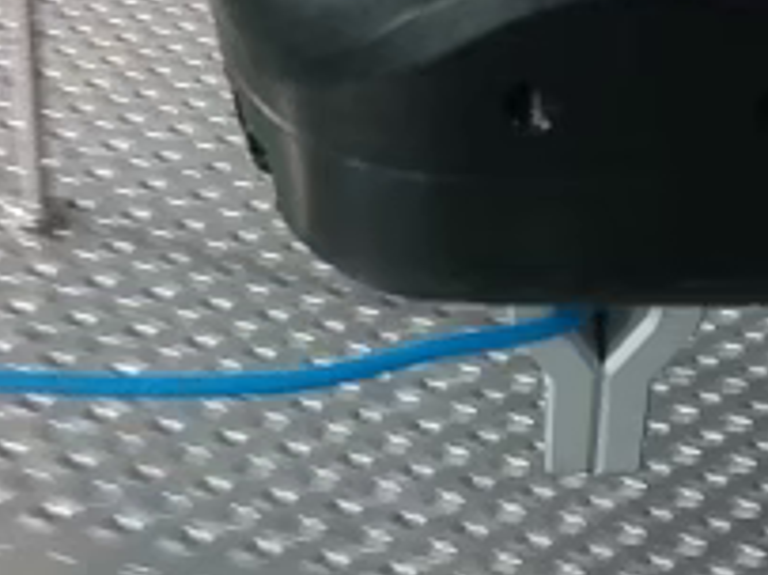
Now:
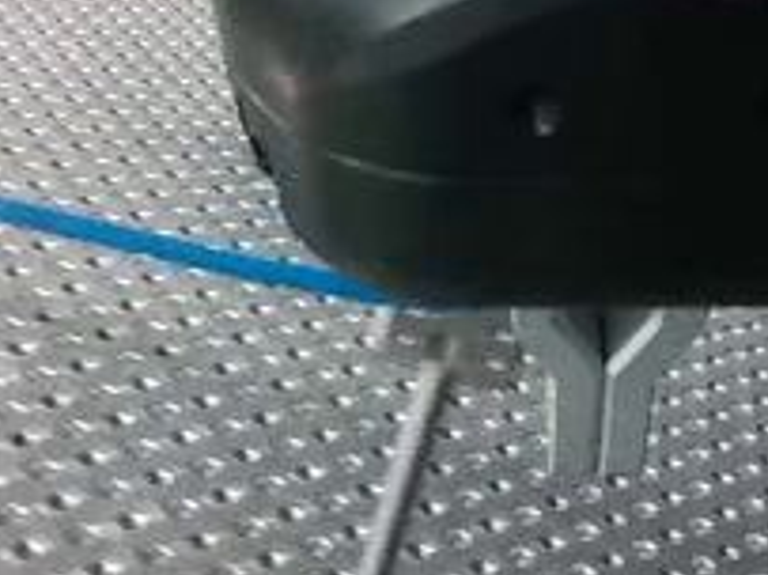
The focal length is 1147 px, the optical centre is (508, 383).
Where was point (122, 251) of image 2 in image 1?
hidden
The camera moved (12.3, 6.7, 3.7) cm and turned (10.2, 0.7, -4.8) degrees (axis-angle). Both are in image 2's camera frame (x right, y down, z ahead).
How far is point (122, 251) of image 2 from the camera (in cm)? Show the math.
In image 1: hidden, so can't triangulate
Estimated depth ≈ 42.5 cm
